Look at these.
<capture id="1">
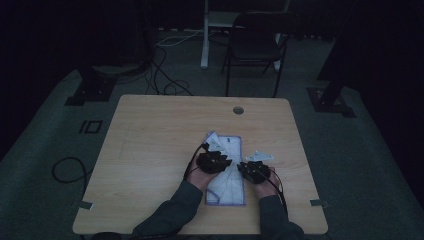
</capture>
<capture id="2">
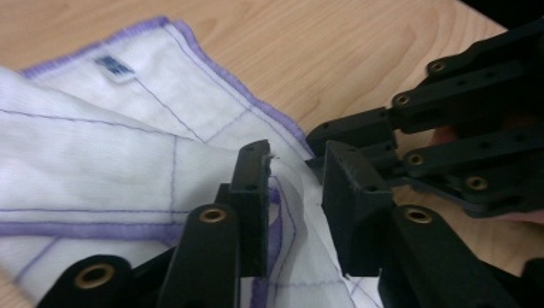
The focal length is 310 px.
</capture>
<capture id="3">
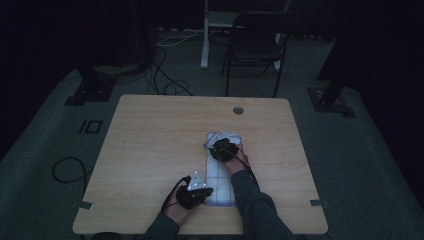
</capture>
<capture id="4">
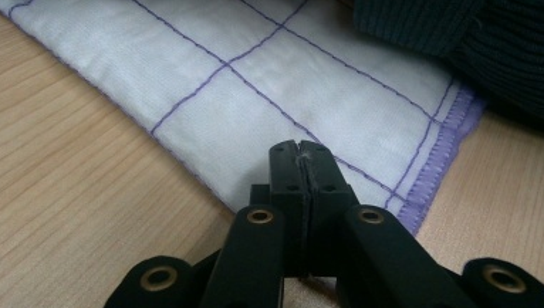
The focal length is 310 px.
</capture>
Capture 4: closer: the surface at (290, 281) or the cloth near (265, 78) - The surface at (290, 281).
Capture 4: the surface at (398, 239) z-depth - 6.3cm.
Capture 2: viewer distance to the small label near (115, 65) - 17.0cm.
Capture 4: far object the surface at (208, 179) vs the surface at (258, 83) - The surface at (258, 83).
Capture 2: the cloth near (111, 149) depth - 11.9cm.
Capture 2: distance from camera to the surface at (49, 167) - 10.9cm.
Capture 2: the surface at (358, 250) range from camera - 7.5cm.
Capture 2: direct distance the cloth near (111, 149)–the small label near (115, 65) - 7.3cm.
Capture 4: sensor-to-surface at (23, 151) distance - 11.0cm.
